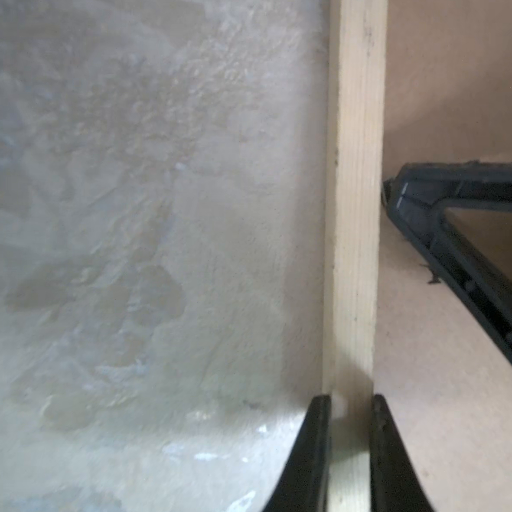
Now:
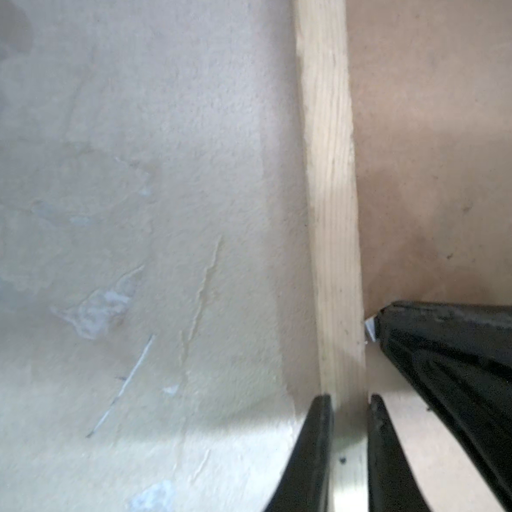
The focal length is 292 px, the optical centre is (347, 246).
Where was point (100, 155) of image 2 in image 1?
[227, 401]
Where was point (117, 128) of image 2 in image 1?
[245, 378]
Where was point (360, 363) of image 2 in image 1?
moved
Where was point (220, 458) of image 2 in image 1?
out of view
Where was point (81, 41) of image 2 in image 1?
[225, 309]
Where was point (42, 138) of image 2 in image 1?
[180, 389]
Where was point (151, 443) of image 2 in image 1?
out of view
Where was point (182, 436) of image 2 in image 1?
out of view
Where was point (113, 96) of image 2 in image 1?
[245, 352]
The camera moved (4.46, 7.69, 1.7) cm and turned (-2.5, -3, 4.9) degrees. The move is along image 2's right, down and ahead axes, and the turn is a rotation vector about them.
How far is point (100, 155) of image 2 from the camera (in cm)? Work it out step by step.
In image 1: (227, 401)
Lens distortion: small, but non-square pixels can throw off triangulation
Depth by eye ≈ 9.1 cm
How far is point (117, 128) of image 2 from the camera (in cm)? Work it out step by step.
In image 1: (245, 378)
Lens distortion: small, but non-square pixels can throw off triangulation
Depth by eye ≈ 9.1 cm
